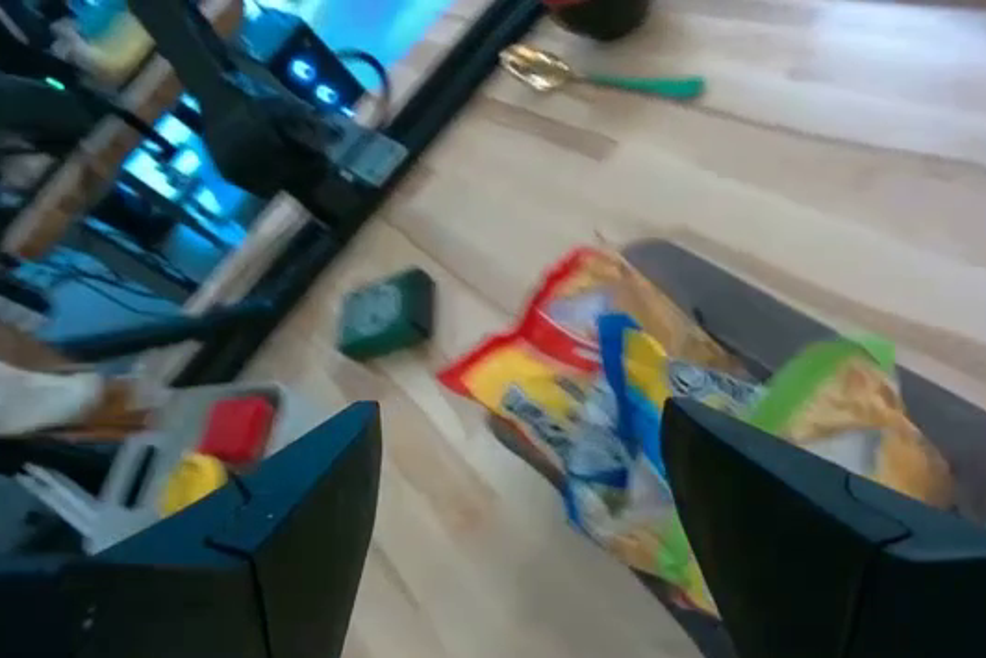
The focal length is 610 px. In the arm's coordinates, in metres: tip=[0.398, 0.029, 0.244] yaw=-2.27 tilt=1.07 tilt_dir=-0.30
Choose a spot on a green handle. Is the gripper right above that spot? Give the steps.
Green handle: at (679, 89)
Where the gripper would land: (812, 606)
Gap right in the image ≈ 0.009 m (measured parallel to the ground, though from here the point appears left of the landing spot)
Gap up in the image ≈ 0.371 m
Image right, in the arm's axes = (cos(yaw), sin(yaw)) = (cos(-2.27), sin(-2.27)) = (-0.644, -0.765)
Image up, in the arm's axes = (-sin(yaw), cos(yaw)) = (0.765, -0.644)
Move = gap right · image right + gap up · image up = 0.009 · (-0.644, -0.765) + 0.371 · (0.765, -0.644) = (0.278, -0.246) m
New position = tip + move = (0.398, 0.029) + (0.278, -0.246) = (0.676, -0.217) m
Distance to move = √(0.278² + (-0.246)²) = 0.371 m
Lined up (within 0.02 m)? 0.371 ≥ 0.02, so no
